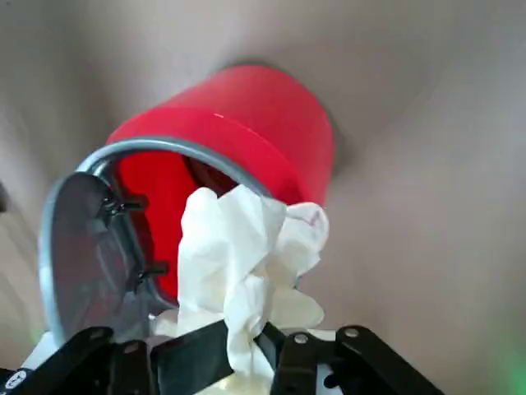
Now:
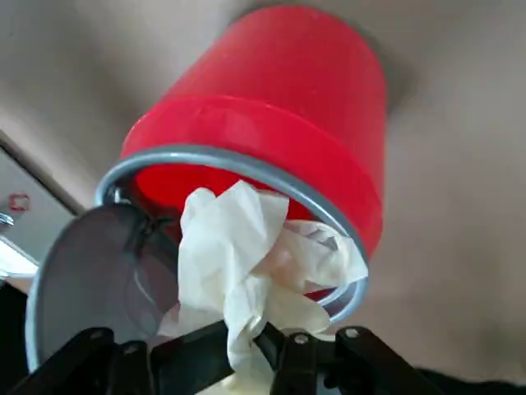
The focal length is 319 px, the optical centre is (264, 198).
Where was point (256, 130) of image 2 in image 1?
[241, 146]
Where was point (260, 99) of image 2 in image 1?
[248, 126]
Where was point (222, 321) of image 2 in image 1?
moved
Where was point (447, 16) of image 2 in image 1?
[387, 116]
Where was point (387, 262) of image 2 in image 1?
hidden
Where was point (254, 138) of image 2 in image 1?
[239, 151]
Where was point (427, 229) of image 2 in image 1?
[344, 285]
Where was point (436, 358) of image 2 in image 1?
out of view
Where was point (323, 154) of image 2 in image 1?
[286, 179]
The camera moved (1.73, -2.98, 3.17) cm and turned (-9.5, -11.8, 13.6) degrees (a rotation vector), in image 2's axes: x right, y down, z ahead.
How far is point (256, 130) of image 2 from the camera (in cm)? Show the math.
In image 1: (241, 146)
Lens distortion: small
With the camera's turn undone = (241, 146) rotated by (9.5, 11.8, -13.6) degrees = (288, 89)
Parallax in y = 89 − 130 = -41 px
Pixels from centre = 89 − 198 = -109 px
Depth = (focal length × move down − pixels from centre × move ahead) / parallax = (319 × (-2.98) − (-109) × 3.17) / (-41) = (-950.62 − (-345.53)) / (-41) = -605.09 / (-41) = 14.8 cm
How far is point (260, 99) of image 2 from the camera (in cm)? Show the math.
In image 1: (248, 126)
Lens distortion: small
With the camera's turn undone = (248, 126) rotated by (9.5, 11.8, -13.6) degrees = (290, 66)
Parallax in y = 66 − 99 = -33 px
Pixels from centre = 66 − 198 = -132 px
Depth = (focal length × move down − pixels from centre × move ahead) / parallax = (319 × (-2.98) − (-132) × 3.17) / (-33) = (-950.62 − (-418.44)) / (-33) = -532.18 / (-33) = 16.1 cm
